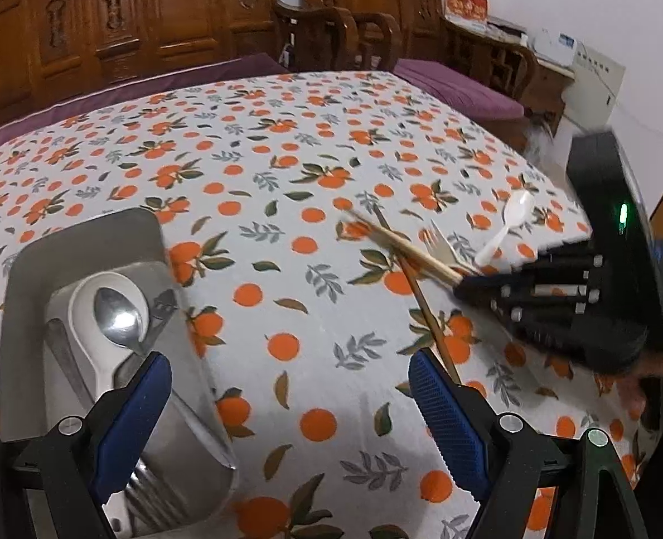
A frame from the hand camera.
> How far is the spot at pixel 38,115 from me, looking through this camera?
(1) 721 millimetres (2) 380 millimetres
(1) 721 millimetres
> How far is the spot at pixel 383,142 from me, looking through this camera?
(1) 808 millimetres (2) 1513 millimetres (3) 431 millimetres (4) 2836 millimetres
(3) 431 millimetres
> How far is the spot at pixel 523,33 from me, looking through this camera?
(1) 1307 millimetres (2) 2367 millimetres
(1) 1307 millimetres
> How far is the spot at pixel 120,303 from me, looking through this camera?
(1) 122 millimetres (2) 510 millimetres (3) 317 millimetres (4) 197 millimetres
(4) 197 millimetres
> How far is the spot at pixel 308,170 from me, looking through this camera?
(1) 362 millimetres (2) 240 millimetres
(1) 362 millimetres
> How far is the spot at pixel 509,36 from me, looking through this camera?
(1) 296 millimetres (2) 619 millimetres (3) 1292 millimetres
(3) 1292 millimetres
